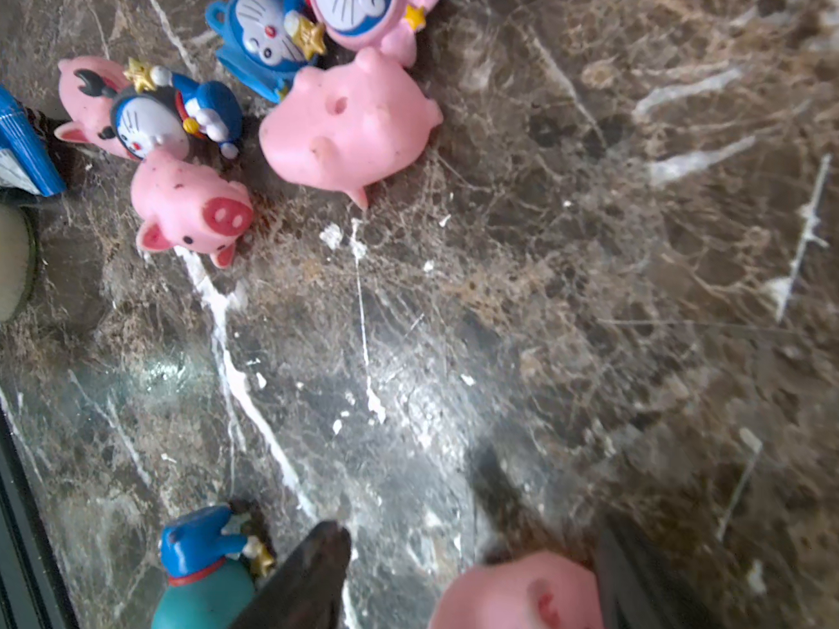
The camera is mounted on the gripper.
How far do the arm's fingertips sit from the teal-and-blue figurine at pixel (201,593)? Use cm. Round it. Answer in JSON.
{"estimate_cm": 11}
